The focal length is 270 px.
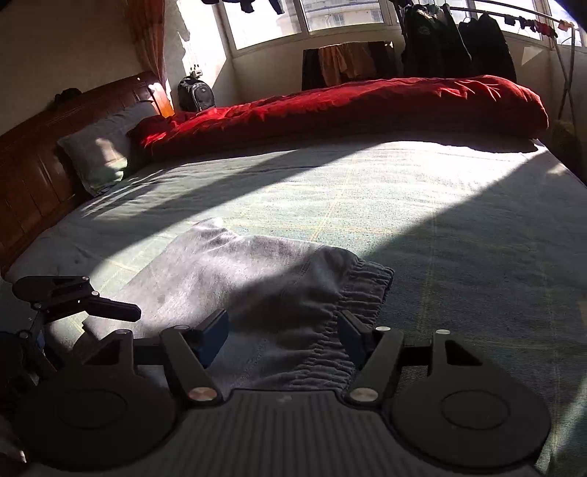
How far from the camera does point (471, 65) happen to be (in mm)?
965

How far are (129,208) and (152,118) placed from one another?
0.825 metres

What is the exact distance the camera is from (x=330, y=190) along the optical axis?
19.03 inches

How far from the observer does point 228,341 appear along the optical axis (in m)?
0.232

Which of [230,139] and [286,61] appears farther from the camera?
[286,61]

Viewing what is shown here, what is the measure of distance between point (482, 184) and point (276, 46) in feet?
8.046

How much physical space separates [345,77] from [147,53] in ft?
4.393

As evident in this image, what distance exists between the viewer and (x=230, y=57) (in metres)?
2.219

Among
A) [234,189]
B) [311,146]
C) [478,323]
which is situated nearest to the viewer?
[478,323]

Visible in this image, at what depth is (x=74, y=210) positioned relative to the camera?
987mm

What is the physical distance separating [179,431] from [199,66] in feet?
8.412

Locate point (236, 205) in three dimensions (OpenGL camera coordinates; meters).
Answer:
(-0.094, 0.093, -0.521)

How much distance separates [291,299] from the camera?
0.237 meters

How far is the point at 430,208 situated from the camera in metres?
0.364

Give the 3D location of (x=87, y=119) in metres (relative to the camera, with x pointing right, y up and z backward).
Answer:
(-1.052, 0.718, -1.050)

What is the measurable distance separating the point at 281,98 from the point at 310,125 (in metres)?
0.427

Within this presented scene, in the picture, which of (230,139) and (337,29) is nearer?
(230,139)

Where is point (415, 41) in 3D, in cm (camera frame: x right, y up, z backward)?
(71.0, 115.6, -103.0)

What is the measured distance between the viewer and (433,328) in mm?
220

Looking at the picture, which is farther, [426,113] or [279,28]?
[279,28]

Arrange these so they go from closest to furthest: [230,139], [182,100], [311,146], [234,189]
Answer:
[234,189] → [311,146] → [230,139] → [182,100]

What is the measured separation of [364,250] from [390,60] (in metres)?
1.793

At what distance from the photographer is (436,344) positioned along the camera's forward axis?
0.255ft
